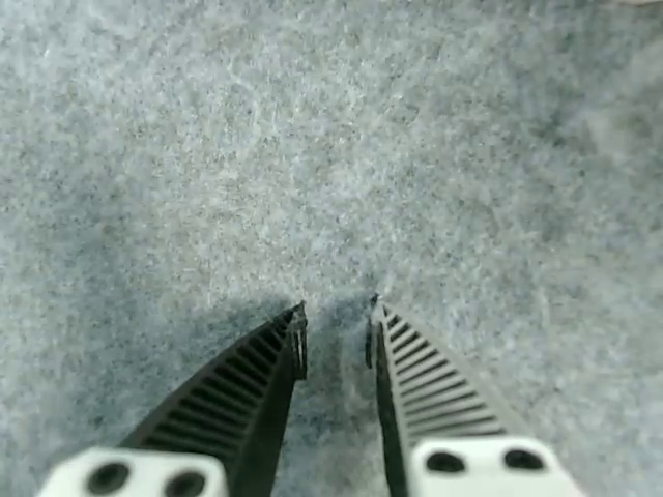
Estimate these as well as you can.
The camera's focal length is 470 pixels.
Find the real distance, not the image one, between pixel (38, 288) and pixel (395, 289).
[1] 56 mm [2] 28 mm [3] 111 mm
3
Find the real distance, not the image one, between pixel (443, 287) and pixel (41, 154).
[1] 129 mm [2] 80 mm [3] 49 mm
1
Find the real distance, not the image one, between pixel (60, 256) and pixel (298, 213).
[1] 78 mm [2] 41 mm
1
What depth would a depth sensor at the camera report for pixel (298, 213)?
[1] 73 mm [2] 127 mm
2
